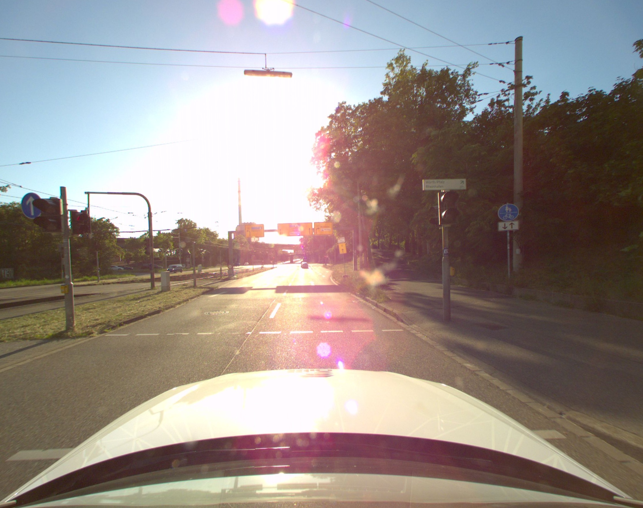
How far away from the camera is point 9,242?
36.1 meters

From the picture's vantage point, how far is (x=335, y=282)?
22880 mm

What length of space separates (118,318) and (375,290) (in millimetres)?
9033

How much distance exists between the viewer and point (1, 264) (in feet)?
112

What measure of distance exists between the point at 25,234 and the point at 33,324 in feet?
165

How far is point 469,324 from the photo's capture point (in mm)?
6244

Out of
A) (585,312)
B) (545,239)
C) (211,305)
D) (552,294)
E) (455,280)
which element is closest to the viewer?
(585,312)

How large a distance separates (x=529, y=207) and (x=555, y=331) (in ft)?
26.4

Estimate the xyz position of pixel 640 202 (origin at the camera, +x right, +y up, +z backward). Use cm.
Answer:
(756, 119, -720)

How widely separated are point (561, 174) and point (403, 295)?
22.7ft

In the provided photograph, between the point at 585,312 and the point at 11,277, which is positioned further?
the point at 11,277

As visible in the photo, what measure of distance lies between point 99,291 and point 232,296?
41.6ft

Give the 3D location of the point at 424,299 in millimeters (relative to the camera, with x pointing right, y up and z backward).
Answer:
(3517, -1556, -9914)

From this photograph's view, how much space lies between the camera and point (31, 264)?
3939 cm

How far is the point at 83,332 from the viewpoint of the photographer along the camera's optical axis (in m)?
6.01

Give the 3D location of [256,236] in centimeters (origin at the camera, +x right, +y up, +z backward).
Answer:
(-843, 211, -3564)

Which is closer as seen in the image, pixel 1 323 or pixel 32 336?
pixel 32 336

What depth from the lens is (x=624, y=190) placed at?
7235 mm

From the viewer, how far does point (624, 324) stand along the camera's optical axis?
5.62 meters

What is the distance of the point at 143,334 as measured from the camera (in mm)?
6055

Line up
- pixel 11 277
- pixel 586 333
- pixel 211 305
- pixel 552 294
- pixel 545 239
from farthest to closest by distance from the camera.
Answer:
pixel 11 277 > pixel 545 239 > pixel 211 305 > pixel 552 294 > pixel 586 333

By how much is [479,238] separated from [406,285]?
403 cm

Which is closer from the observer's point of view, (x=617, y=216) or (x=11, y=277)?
(x=617, y=216)
